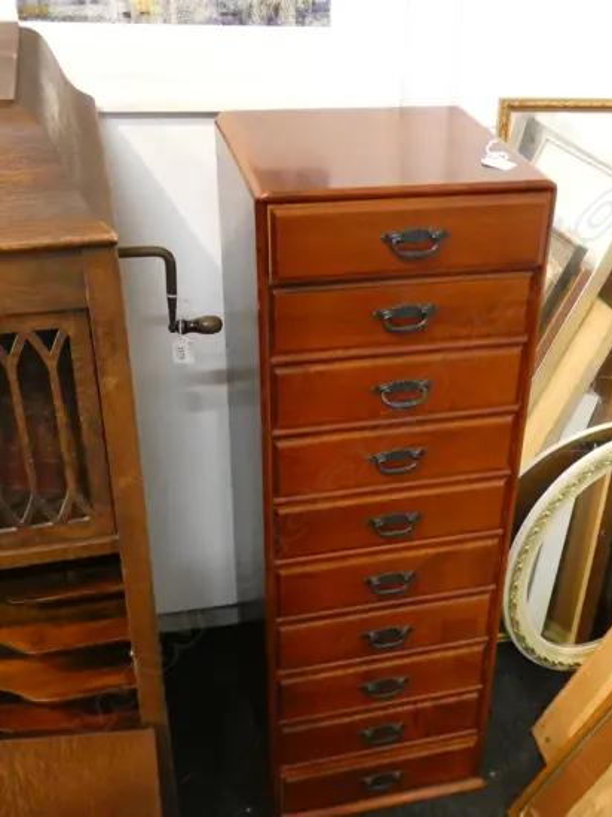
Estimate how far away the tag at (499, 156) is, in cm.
170.9
